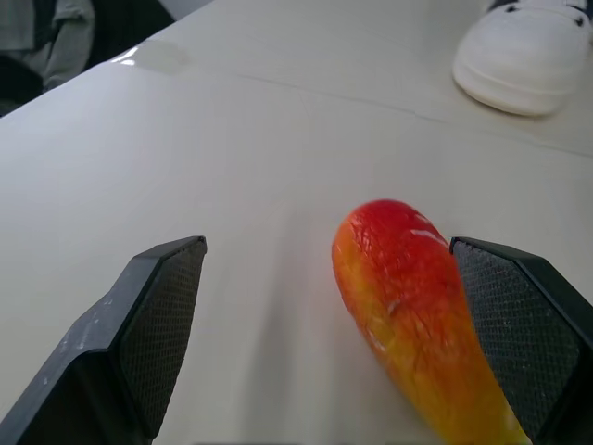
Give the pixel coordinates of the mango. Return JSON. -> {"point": [416, 314]}
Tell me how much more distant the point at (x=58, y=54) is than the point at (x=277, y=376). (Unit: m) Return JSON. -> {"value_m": 0.462}
